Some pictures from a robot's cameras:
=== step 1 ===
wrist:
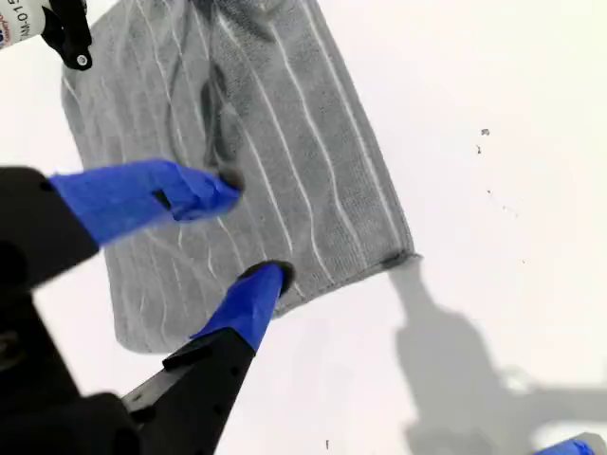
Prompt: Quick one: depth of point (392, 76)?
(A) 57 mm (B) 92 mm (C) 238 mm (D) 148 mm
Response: C

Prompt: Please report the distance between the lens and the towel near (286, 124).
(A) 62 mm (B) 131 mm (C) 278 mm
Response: C

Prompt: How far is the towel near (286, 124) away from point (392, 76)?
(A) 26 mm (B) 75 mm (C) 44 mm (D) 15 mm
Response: B

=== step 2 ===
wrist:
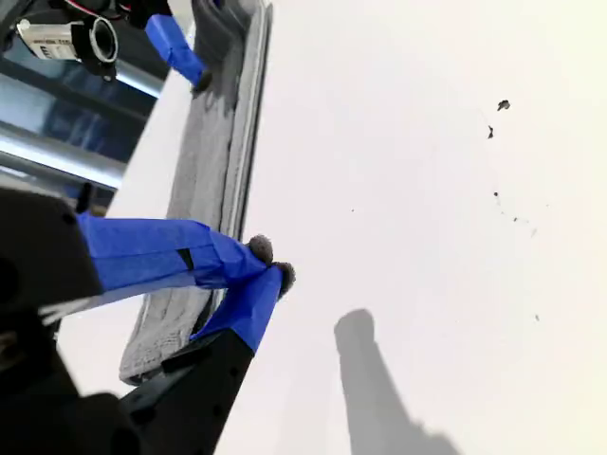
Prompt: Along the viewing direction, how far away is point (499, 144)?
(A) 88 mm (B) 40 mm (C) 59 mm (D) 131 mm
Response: D

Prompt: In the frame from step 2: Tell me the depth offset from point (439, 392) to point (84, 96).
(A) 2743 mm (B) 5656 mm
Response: A

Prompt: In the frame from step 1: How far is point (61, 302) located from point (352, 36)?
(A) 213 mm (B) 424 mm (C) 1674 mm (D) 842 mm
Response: B

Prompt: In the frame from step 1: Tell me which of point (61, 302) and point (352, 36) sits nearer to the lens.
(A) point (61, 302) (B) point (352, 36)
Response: B

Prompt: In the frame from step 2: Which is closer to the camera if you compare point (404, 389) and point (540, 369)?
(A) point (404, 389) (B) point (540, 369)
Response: B

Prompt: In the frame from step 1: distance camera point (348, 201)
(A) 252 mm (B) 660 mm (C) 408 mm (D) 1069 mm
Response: A

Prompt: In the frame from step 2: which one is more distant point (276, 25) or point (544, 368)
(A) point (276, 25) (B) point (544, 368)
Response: A

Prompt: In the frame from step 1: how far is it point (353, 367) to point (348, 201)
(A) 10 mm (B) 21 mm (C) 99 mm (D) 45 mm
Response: C

